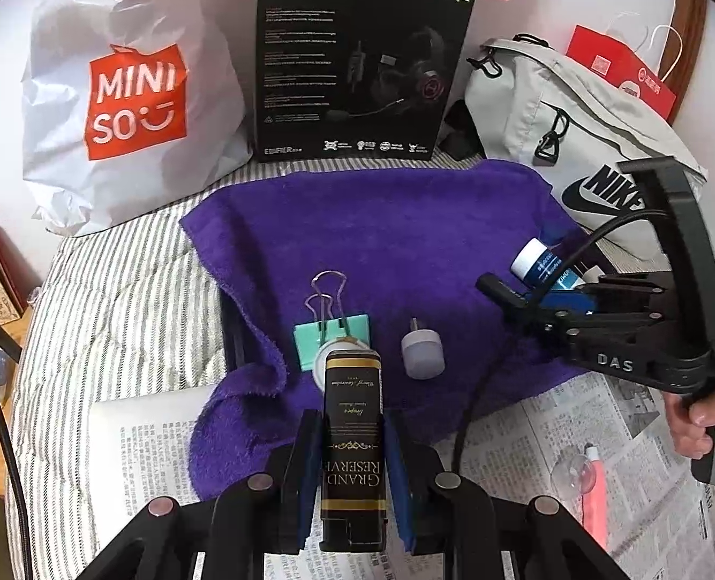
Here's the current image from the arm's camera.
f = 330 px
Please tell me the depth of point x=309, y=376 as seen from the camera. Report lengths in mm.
Looks like 176 mm.
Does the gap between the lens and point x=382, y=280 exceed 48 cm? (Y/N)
N.
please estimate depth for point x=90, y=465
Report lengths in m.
Roughly 0.123 m from the viewpoint.
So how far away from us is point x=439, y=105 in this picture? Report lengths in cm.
It's about 32.5 cm away.
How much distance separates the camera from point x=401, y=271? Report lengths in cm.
That's 24.1 cm.
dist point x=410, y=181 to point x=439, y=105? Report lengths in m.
My estimate is 0.130 m.
